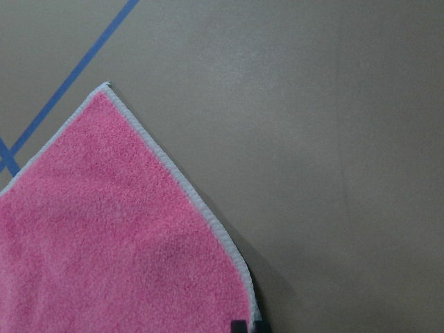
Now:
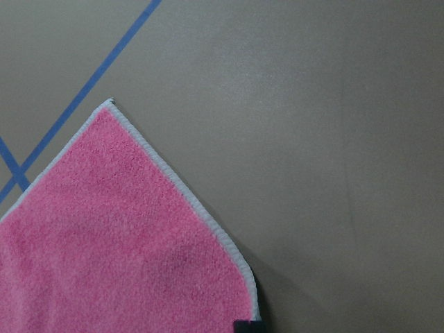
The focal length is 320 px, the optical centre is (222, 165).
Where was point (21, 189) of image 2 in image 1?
[11, 173]
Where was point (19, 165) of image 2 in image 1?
[8, 148]
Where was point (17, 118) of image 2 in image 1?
[7, 100]
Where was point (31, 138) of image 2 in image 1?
[21, 121]
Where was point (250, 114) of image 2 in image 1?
[244, 95]
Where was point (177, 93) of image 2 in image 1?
[170, 74]
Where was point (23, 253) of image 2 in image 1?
[11, 237]
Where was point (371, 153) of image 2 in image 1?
[367, 134]
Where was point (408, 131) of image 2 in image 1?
[405, 112]
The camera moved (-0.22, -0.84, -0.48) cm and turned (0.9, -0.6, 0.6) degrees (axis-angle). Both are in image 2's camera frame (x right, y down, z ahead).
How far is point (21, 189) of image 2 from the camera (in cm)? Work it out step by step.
In image 1: (11, 173)
Lens distortion: small
With the camera's turn undone = (11, 173) rotated by (-0.9, 0.6, -0.6) degrees = (16, 180)
Shift in y = 180 - 189 = -9 px, too small to triangulate
Depth by eye ≈ 28.6 cm
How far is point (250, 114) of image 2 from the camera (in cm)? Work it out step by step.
In image 1: (244, 95)
Lens distortion: small
With the camera's turn undone = (244, 95) rotated by (-0.9, 0.6, -0.6) degrees = (247, 100)
Shift in y = 100 - 114 = -14 px
Pixels from centre = 100 - 165 = -65 px
Depth = (focal length · move down - pixels from centre · move ahead) / shift = (320 · (-0.84) - (-65) · (-0.48)) / (-14) = (-268.8 - 31.2) / (-14) = -300 / (-14) = 21.4 cm
